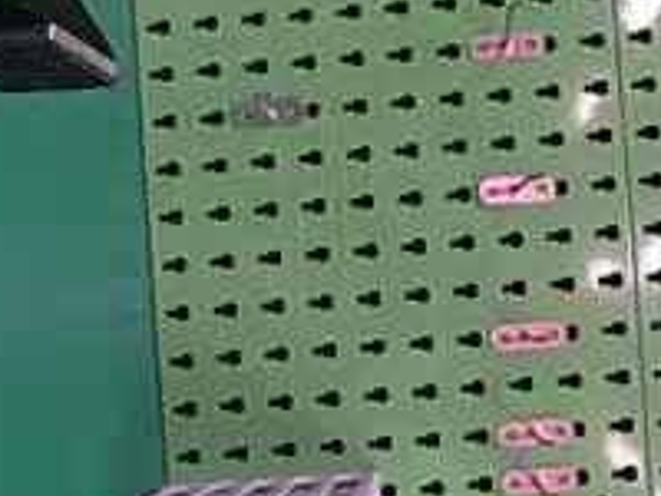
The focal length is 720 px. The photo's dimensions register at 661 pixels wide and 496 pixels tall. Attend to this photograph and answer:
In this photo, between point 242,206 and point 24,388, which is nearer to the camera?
point 24,388

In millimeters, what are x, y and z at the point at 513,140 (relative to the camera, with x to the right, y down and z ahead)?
(193, -113, 740)

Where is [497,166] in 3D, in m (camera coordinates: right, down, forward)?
(0.172, -0.083, 0.724)

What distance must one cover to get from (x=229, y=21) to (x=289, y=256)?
0.250 meters

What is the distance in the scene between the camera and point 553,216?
0.711m

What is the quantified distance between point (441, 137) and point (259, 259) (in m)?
0.229

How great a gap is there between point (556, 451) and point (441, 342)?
163mm

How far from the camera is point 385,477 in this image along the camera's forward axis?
0.714 meters

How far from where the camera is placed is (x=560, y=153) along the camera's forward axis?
715 millimetres

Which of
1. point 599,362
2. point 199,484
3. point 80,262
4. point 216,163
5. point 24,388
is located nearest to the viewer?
point 24,388

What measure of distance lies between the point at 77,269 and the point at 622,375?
1.732ft

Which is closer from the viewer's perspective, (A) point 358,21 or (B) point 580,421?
(B) point 580,421

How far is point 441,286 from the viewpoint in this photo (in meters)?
0.723

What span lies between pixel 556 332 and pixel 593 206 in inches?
5.28

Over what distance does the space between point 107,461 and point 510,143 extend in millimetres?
494

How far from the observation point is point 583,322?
696 mm

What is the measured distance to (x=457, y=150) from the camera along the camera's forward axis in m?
0.755

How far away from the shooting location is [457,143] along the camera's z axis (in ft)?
2.476

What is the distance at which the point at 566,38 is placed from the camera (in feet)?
2.375

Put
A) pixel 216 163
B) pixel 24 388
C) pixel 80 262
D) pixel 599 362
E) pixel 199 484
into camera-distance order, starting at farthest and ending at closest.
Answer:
pixel 216 163
pixel 199 484
pixel 599 362
pixel 80 262
pixel 24 388

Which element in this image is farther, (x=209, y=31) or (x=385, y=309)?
(x=209, y=31)

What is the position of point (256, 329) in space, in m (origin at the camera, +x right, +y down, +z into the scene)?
(-0.074, 0.084, 0.748)

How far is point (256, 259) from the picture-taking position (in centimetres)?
75.5
